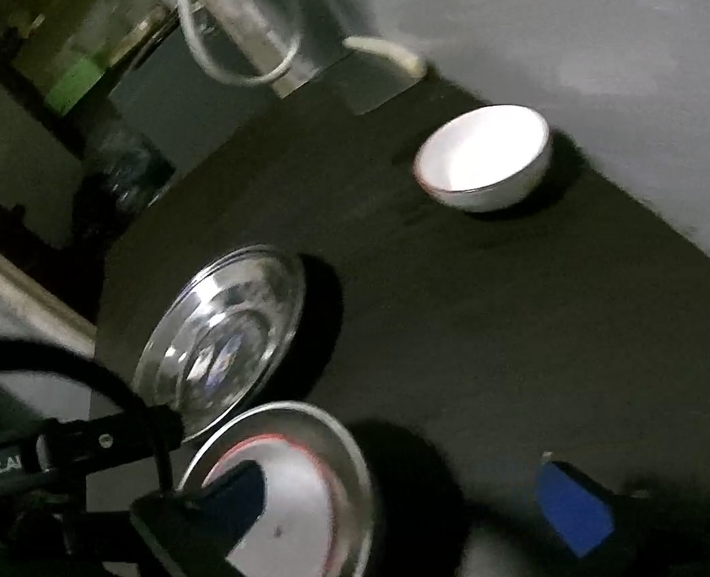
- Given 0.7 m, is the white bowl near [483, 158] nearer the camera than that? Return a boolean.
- True
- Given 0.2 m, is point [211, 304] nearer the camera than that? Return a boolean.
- False
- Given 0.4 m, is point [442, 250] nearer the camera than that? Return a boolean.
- True
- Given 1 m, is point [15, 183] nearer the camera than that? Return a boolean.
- False
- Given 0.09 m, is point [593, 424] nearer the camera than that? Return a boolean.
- False
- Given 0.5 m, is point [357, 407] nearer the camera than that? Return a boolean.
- True
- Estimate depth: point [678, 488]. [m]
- About 0.161 m
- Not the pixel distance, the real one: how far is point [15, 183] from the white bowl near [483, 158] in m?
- About 2.153 m
